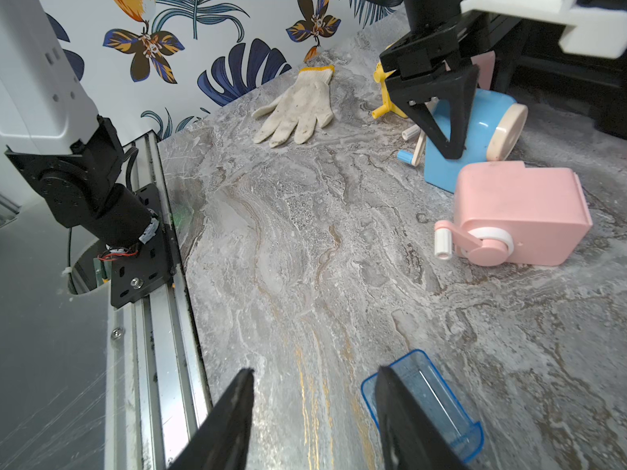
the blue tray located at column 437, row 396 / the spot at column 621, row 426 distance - 0.098 m.
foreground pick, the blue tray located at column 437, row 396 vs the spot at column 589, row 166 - The blue tray located at column 437, row 396.
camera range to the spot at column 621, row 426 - 0.155 m.
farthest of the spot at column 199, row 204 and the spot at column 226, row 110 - The spot at column 226, row 110.
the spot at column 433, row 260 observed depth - 0.243 m.
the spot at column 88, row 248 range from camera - 0.378 m.
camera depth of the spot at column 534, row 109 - 0.318 m.
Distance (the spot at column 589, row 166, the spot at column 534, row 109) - 0.101 m.
